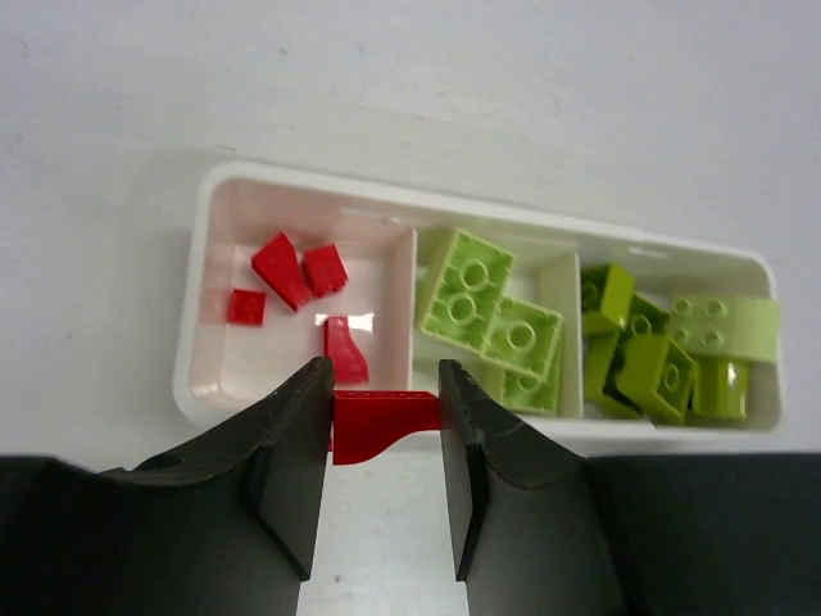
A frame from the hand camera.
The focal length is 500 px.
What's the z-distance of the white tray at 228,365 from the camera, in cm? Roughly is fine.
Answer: Its depth is about 23 centimeters.
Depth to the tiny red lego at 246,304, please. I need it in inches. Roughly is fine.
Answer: Its depth is about 9 inches.
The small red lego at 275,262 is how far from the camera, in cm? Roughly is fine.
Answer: It's roughly 23 centimeters from the lens.
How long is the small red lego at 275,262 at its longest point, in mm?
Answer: Estimated 31 millimeters.
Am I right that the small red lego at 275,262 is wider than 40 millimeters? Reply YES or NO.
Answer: NO
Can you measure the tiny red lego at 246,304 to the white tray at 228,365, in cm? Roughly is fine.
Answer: I get 3 centimeters.
